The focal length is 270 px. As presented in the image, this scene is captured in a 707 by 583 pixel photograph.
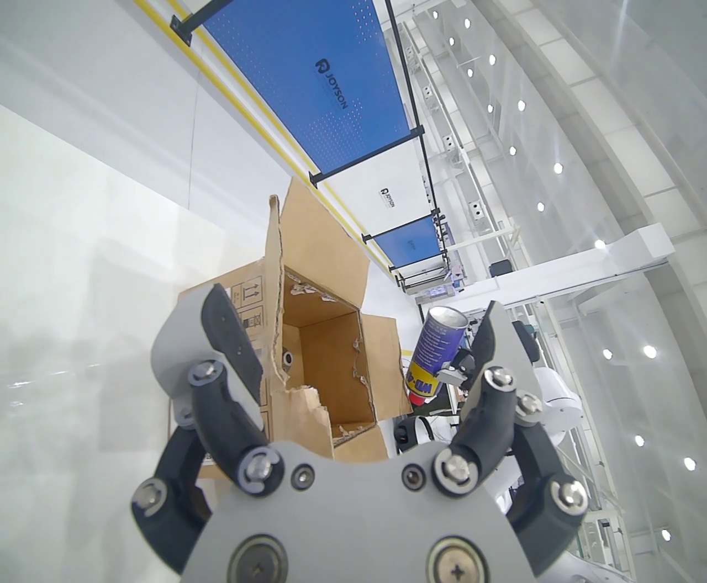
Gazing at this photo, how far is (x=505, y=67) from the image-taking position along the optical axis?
23.854 ft

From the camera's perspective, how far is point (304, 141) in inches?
86.10

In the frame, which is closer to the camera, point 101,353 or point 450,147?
point 101,353

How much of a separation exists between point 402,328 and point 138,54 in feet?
14.074

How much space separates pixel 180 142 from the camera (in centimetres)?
123.8

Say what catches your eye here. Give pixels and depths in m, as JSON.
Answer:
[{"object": "blue banners", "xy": [309, 72], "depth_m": 1.713}, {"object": "cardboard box", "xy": [242, 292], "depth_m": 0.322}]

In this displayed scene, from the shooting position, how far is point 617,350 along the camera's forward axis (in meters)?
6.488

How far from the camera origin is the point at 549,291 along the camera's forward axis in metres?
5.939

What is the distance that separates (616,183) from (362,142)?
6.737m

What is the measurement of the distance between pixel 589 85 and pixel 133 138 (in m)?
8.924

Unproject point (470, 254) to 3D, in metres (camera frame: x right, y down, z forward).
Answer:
(3.161, -1.070, 7.571)

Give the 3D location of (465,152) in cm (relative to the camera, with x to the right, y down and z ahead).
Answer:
(317.9, -423.4, 789.1)

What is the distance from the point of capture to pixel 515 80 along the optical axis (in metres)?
7.157

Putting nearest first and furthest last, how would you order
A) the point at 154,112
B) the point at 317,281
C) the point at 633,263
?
the point at 317,281
the point at 154,112
the point at 633,263

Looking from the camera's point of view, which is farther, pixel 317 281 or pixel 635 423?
pixel 635 423

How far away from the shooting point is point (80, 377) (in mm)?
249

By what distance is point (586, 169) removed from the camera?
20.107ft

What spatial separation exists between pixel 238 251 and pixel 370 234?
3.276 meters
